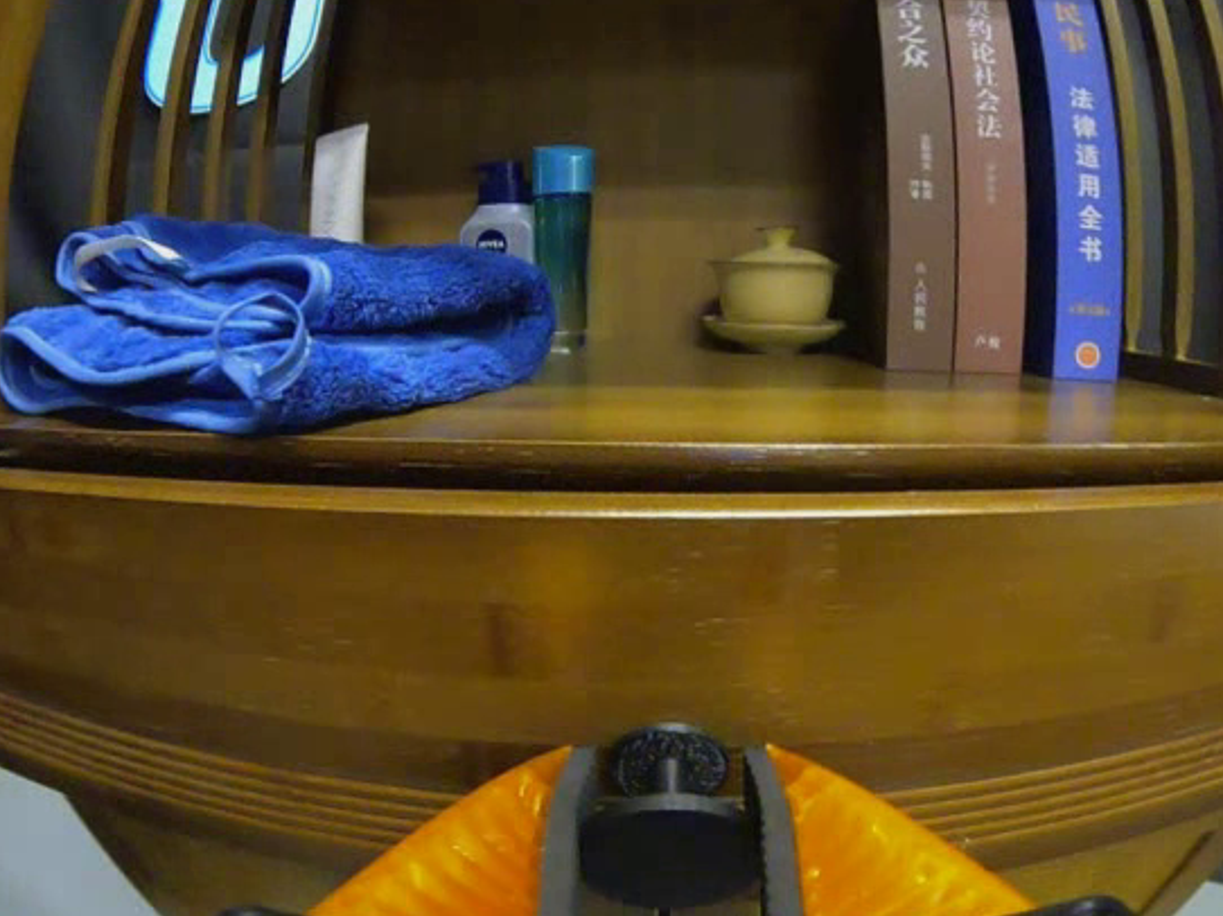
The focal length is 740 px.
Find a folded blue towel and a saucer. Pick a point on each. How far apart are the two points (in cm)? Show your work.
Folded blue towel: pixel (262, 323), depth ≈ 19.1 cm
Saucer: pixel (775, 337), depth ≈ 41.5 cm
Difference in the image plane ≈ 18.1 cm
Depth difference = 41.5 - 19.1 = 22.4 cm
Total distance = sqrt(difference in the image plane^2 + depth difference^2) = sqrt(18.1^2 + 22.4^2) = 28.8 cm
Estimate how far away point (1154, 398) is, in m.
0.274
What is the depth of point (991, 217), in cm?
33.4
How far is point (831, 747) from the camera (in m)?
0.157
